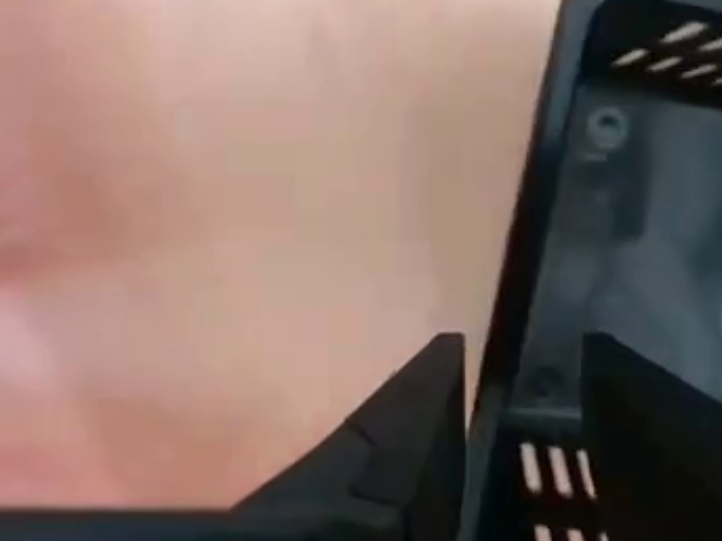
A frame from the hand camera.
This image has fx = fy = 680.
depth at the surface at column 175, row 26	14.3 cm.
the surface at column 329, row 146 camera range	14.9 cm.
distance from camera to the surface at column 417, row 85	14.3 cm.
